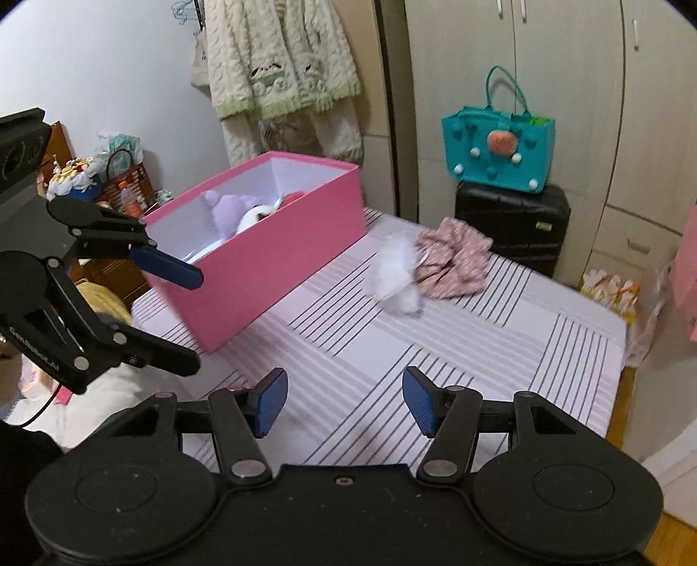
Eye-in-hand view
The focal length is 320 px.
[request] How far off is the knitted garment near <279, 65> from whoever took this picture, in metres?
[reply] about 0.846 m
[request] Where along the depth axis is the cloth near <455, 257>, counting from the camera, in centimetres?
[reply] about 36.7 cm
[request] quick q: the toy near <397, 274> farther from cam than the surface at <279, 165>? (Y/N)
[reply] N
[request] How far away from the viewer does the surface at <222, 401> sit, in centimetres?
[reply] about 9.1 cm
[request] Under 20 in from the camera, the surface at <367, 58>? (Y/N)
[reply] N
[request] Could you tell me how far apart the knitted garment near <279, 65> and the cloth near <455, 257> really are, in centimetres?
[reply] about 93.4 cm
